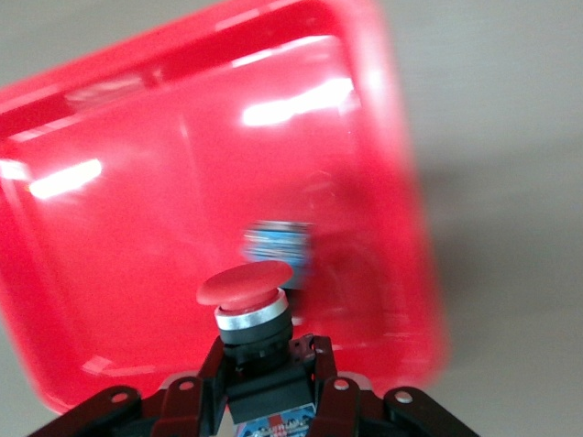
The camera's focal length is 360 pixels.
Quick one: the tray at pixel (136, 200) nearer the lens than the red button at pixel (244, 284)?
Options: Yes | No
No

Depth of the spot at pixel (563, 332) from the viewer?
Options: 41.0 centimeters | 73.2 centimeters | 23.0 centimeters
23.0 centimeters

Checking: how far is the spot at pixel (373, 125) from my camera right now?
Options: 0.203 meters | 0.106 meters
0.203 meters

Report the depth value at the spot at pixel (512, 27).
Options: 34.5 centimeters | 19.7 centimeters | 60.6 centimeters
19.7 centimeters

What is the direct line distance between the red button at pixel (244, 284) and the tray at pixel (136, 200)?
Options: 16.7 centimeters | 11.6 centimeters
16.7 centimeters

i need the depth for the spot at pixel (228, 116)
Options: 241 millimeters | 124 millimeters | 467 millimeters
241 millimeters

